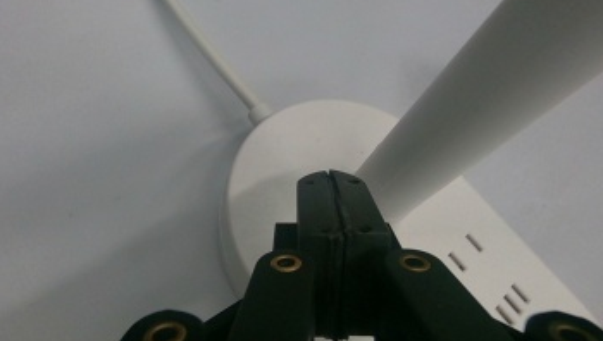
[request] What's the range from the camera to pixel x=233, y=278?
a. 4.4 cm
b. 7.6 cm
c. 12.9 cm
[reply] c. 12.9 cm
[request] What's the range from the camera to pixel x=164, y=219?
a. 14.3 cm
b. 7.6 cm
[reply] a. 14.3 cm
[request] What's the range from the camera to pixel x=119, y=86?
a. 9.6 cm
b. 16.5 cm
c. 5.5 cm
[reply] b. 16.5 cm
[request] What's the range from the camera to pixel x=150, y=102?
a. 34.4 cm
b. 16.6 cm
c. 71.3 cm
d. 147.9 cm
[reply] b. 16.6 cm
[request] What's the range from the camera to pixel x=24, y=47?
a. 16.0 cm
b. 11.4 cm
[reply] a. 16.0 cm
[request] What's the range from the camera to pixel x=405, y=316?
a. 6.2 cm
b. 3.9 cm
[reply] a. 6.2 cm
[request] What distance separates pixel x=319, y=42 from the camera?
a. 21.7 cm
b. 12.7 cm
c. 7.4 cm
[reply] a. 21.7 cm
